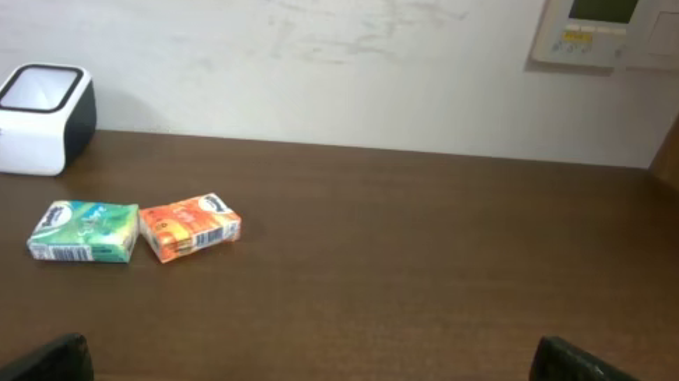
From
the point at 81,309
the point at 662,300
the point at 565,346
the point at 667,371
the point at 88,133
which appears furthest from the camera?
the point at 88,133

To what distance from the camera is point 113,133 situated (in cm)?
58.9

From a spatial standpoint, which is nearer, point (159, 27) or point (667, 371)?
point (667, 371)

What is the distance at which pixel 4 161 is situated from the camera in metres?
0.455

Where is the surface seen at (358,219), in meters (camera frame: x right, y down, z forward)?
(0.019, 0.031, 0.479)

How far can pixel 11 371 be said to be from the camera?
0.227 feet

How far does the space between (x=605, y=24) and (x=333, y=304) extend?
21.42 inches

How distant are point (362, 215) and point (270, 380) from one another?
231 mm

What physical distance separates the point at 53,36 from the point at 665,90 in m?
0.840

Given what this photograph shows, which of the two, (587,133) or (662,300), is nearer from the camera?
(662,300)

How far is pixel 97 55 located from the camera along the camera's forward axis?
1.812ft

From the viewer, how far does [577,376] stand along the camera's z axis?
82 millimetres

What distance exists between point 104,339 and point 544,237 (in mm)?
432

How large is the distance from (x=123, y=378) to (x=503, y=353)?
10.32 inches

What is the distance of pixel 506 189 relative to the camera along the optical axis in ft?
1.954

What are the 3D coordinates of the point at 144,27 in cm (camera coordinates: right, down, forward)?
(-24.2, -20.3, 54.5)

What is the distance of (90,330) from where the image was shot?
299 mm

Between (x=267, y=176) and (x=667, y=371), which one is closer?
(x=667, y=371)

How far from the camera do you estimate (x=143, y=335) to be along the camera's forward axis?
303 mm

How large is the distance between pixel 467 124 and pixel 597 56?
7.61 inches

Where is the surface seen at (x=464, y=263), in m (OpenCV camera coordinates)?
(0.117, 0.069, 0.436)

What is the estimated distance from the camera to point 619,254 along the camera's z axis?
1.614ft

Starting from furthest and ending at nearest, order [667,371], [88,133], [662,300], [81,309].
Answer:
[88,133], [662,300], [667,371], [81,309]
